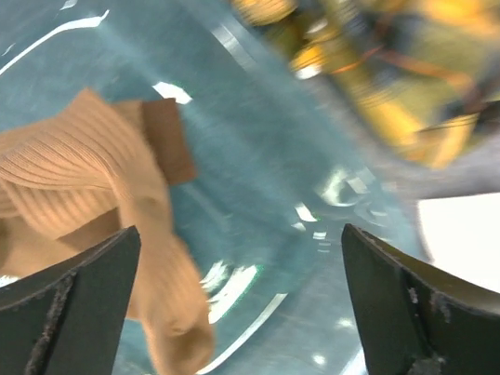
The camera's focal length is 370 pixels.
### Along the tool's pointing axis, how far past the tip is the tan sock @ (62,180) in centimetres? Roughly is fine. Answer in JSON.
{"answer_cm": 6}

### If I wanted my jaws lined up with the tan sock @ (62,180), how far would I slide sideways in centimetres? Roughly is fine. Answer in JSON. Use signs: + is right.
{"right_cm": -10}

